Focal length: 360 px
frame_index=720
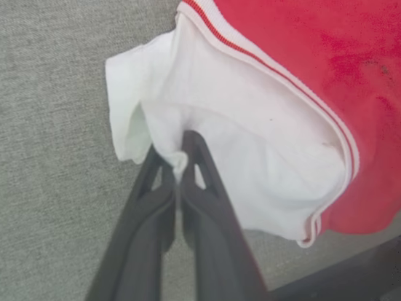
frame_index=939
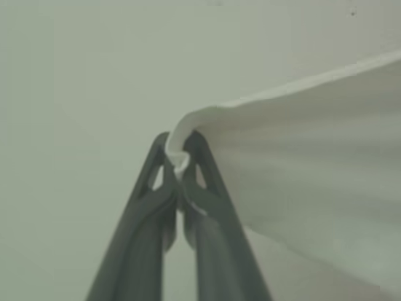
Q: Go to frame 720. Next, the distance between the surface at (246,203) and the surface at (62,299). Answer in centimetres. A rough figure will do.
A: 10
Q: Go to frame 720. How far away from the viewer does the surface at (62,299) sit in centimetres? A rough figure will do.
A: 17
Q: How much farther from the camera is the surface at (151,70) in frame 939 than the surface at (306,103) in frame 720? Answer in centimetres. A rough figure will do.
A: 10
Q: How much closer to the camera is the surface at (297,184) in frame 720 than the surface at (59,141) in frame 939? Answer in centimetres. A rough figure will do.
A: 15
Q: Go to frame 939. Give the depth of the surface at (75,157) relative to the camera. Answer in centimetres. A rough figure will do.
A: 29
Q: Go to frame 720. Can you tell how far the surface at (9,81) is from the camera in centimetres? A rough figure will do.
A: 16
